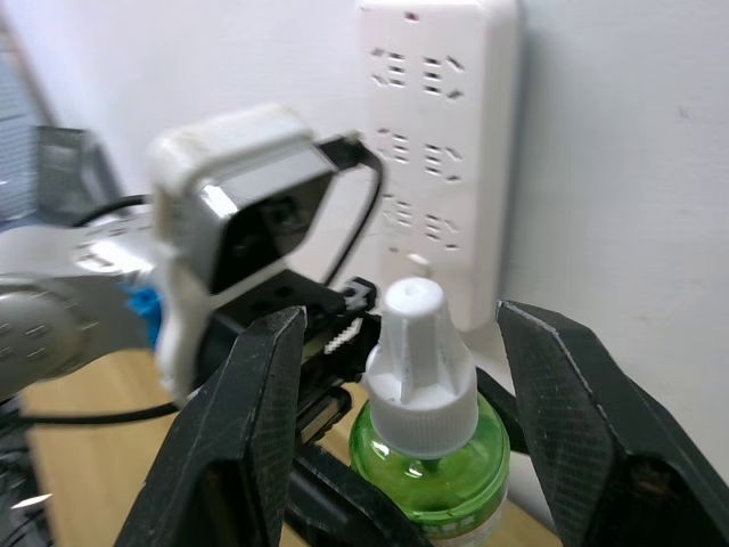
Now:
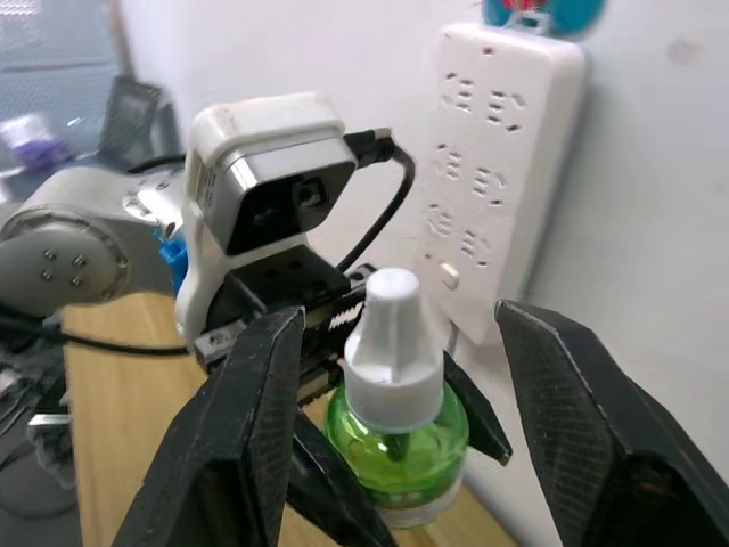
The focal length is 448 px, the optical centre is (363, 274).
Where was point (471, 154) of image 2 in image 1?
[415, 132]
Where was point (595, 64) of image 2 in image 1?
[527, 7]
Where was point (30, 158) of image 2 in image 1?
out of view
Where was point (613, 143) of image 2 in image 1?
[563, 90]
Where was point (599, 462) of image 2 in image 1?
on the gripper
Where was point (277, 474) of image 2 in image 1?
on the gripper
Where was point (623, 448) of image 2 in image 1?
on the gripper
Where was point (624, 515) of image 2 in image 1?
on the gripper
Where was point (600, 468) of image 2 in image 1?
on the gripper
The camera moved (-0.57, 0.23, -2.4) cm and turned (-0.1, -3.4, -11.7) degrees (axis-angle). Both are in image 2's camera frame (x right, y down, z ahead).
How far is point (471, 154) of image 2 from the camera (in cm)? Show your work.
Match in image 1: (415, 132)
Lens distortion: small
Without the rotation = (415, 132) rotated by (0.1, 3.4, 11.7) degrees = (470, 146)
Shift in y = 146 − 154 = -8 px, too small to triangulate
Estimated depth ≈ 26.2 cm
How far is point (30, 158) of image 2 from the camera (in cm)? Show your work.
Match in image 1: out of view, so can't triangulate
Estimated depth ≈ 102.1 cm
